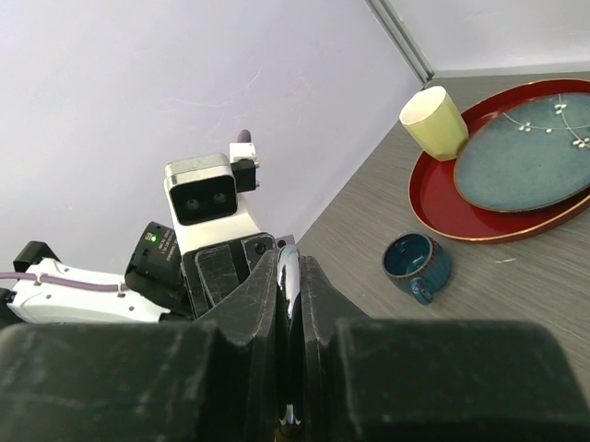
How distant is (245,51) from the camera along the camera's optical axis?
2.393 ft

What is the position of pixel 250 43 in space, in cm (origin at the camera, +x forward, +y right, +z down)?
(72.8, -9.4, -35.9)

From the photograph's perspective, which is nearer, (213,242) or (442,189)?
(213,242)

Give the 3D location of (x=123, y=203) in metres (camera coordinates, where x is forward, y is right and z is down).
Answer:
(0.733, -0.354, -0.036)

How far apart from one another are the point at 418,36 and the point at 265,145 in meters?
0.432

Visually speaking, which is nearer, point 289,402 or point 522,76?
point 289,402

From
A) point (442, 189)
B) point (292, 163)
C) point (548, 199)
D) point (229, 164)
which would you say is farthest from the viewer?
point (292, 163)

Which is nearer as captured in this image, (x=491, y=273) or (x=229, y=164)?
(x=229, y=164)

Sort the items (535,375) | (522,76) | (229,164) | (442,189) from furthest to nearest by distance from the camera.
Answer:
1. (522,76)
2. (442,189)
3. (229,164)
4. (535,375)

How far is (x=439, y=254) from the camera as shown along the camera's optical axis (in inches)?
19.11

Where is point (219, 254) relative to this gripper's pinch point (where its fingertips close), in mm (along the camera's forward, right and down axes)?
(80, -46, 4)

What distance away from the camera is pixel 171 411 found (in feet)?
0.101

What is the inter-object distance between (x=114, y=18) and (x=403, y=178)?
23.61 inches

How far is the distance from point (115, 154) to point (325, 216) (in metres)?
0.450

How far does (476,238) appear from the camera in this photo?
18.99 inches

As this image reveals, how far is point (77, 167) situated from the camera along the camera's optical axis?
2.239ft

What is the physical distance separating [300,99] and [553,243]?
56.3 cm

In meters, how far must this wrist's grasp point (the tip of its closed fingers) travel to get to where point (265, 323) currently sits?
0.070

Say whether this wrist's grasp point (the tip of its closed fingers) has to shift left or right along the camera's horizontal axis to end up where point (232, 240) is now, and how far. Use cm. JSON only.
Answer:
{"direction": "left", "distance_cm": 3.9}

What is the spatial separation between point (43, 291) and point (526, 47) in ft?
2.680

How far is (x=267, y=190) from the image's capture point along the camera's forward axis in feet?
2.766

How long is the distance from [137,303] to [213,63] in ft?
1.728

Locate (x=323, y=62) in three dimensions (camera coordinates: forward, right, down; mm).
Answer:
(797, 59, -351)

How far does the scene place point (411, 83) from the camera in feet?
2.939

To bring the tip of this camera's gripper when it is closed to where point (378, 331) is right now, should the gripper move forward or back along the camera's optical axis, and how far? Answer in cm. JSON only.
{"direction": "back", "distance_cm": 11.6}

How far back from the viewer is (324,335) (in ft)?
0.223

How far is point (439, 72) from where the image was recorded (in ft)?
2.824
